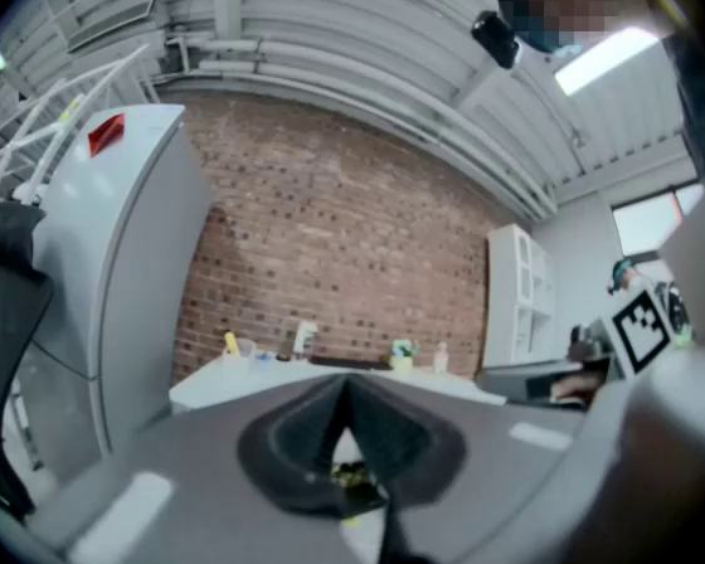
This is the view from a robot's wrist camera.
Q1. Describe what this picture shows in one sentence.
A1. A wide-angle view from a gripper with dark fingers shows a room with a tall grey fridge-like cabinet on the left, a white counter with small items along the far wall, and a white shelf unit on the right.

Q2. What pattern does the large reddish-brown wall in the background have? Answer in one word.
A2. Brick

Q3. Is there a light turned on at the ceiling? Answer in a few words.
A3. Yes, a bright rectangular one.

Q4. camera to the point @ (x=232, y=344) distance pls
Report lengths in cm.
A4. around 57.4 cm

